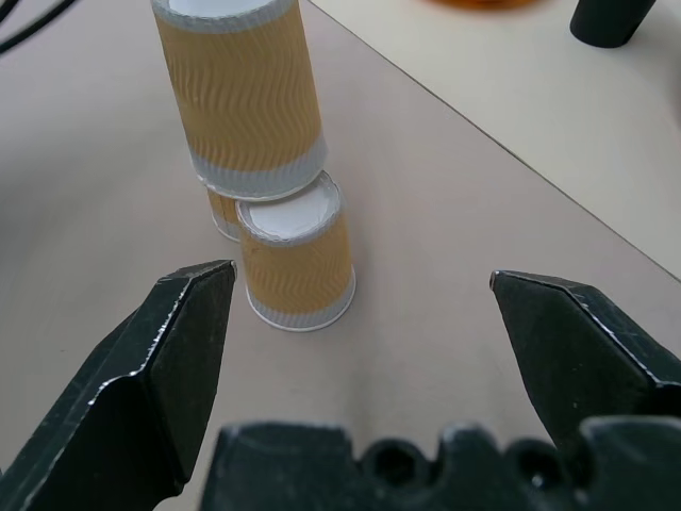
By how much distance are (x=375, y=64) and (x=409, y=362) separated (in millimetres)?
302

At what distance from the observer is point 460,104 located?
1.238 ft

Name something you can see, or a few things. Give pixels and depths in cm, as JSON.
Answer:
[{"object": "top cup", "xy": [239, 95], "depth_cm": 15.7}, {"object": "base cup", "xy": [296, 256], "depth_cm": 20.1}]

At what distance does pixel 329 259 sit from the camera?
0.214m

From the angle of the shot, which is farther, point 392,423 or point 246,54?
point 392,423

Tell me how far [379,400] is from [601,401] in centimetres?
17.9

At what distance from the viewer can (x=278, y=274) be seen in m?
0.212

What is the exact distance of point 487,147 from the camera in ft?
1.138

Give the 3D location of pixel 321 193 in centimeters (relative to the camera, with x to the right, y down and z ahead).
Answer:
(-0.7, -2.9, 20.4)

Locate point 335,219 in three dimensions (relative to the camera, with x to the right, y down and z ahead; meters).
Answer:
(0.000, -0.016, 0.203)

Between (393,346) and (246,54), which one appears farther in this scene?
(393,346)

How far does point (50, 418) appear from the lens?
0.053 m

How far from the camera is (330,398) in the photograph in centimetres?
23.4

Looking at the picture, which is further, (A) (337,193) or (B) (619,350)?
(A) (337,193)

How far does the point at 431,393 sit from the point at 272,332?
0.098 metres

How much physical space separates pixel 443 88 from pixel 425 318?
9.31 inches

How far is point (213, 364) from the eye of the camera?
0.083 metres

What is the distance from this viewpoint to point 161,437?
6.2 cm
